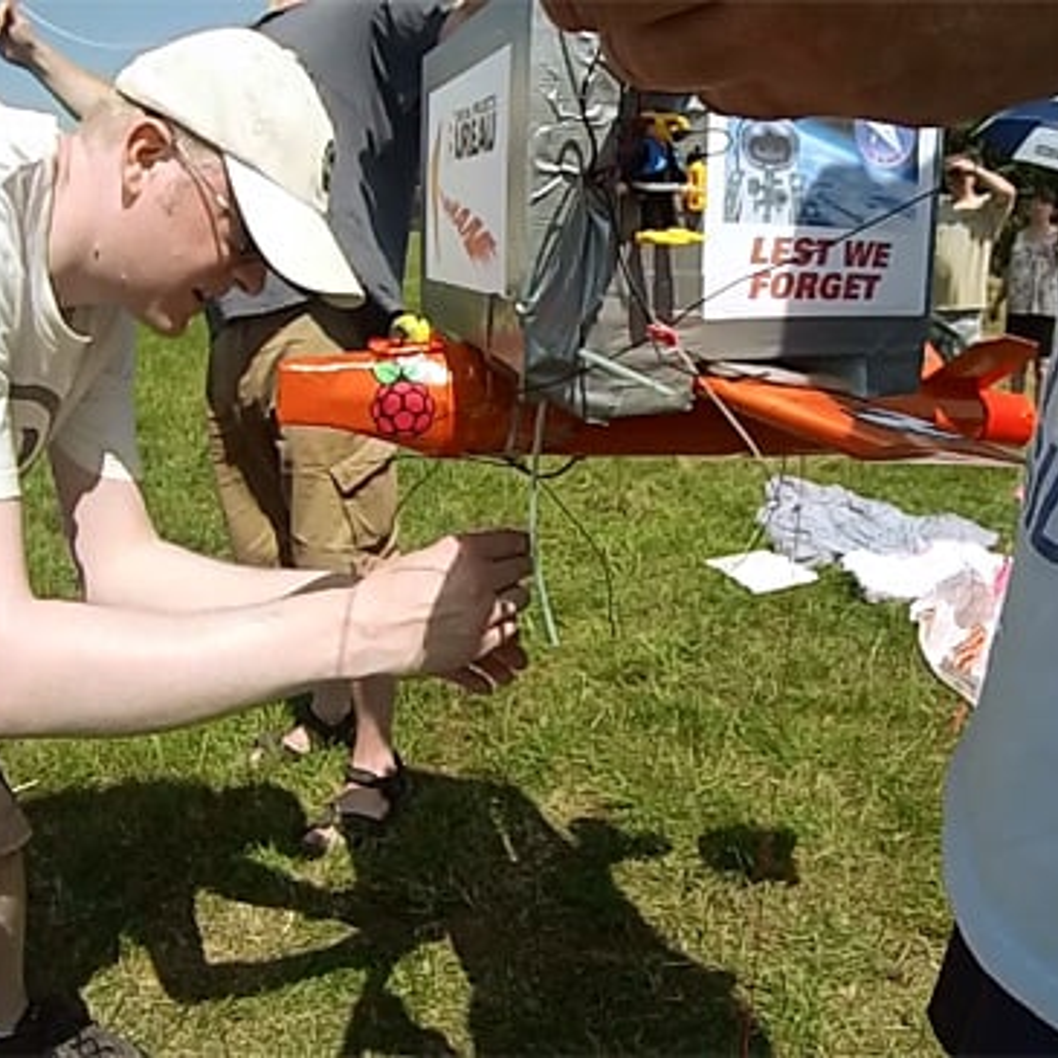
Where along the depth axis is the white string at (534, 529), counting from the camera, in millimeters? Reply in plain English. From the lens, the white string at (534, 529) is about 2024 mm away.
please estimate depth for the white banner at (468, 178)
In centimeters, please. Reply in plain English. In camera coordinates, the white banner at (468, 178) has a depth of 196.9 cm.
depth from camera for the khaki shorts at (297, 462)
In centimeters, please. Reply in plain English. The distance from the camera to the khaki shorts at (297, 462) is 314.2 cm.
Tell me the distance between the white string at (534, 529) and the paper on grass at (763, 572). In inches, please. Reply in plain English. A straight line from the white string at (534, 529) to the paper on grass at (763, 572) would be 83.8 in long.
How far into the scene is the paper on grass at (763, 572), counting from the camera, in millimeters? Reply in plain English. From the viewpoint of this photo, the paper on grass at (763, 572) is 4133 mm away.
